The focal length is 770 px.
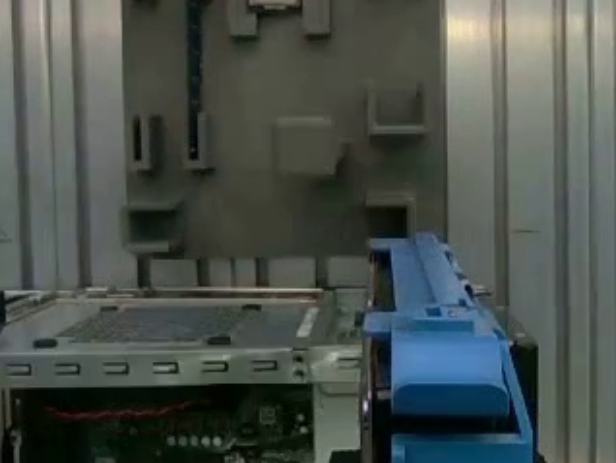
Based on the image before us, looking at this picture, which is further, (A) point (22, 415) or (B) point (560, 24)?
(B) point (560, 24)

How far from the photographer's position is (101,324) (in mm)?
410

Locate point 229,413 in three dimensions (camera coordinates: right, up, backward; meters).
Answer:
(-0.049, -0.117, -0.512)

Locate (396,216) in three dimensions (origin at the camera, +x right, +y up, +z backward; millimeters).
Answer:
(55, 10, -475)

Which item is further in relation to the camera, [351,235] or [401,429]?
[351,235]

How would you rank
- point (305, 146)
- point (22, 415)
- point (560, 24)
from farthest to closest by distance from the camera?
point (560, 24) > point (22, 415) > point (305, 146)

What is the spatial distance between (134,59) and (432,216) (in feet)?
0.724

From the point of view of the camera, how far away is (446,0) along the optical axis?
0.493 meters

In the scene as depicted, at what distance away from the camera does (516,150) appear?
0.497 metres

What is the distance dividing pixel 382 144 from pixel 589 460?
256 millimetres

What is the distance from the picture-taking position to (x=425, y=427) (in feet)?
0.382

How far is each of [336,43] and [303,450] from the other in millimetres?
264

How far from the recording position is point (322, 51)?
0.495 m

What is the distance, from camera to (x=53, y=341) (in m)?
0.372

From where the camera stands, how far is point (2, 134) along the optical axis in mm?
532

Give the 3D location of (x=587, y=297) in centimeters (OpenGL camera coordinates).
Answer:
(18.8, -4.4, -50.2)

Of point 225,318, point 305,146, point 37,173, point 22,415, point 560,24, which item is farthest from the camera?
point 37,173

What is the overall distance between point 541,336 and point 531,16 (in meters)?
0.213

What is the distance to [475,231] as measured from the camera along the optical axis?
1.653ft

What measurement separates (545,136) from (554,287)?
0.101 metres

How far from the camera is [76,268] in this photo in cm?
53.5

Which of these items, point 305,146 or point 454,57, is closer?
point 305,146

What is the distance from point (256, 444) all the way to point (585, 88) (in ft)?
1.042
